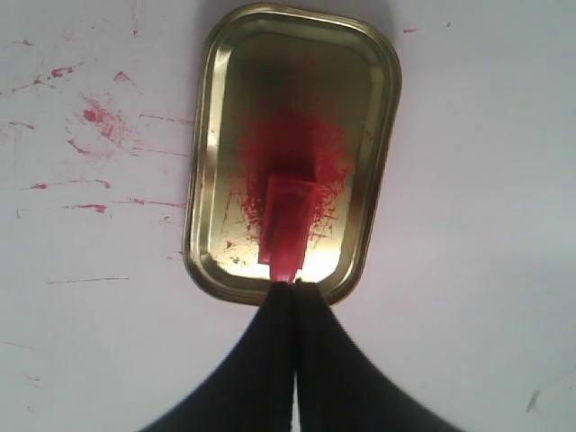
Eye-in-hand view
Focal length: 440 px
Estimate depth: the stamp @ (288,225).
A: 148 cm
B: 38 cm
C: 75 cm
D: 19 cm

D: 19 cm

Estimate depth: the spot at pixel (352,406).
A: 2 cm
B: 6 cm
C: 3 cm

B: 6 cm

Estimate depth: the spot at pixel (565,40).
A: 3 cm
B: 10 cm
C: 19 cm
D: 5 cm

C: 19 cm

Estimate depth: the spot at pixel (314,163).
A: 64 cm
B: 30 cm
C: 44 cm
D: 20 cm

D: 20 cm

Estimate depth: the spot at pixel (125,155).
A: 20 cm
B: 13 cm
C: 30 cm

A: 20 cm

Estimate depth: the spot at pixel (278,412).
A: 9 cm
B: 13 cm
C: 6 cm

C: 6 cm

